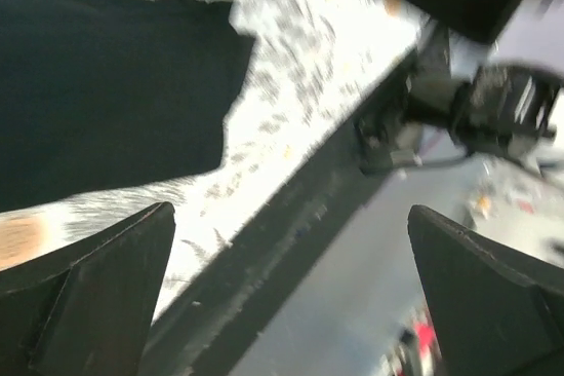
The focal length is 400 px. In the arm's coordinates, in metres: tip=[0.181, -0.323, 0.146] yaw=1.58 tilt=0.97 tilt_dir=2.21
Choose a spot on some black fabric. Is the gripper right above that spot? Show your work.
Black fabric: pixel (105, 89)
Where the gripper would land: (123, 143)
Error right in the picture ~ -0.005 m
Error up in the picture ~ 0.031 m
Picture right, in the arm's axes = (cos(yaw), sin(yaw)) = (cos(1.58), sin(1.58)) = (-0.009, 1.000)
Picture up, in the arm's axes = (-sin(yaw), cos(yaw)) = (-1.000, -0.009)
Move = error right * picture right + error up * picture up = -0.005 * (-0.009, 1.000) + 0.031 * (-1.000, -0.009) = (-0.031, -0.005) m
Goal = tip + move = (0.181, -0.323) + (-0.031, -0.005) = (0.150, -0.328) m
Length of the move = sqrt((-0.031)**2 + (-0.005)**2) = 0.031 m
Lined up (within 0.02 m)? 0.031 >= 0.02, so no
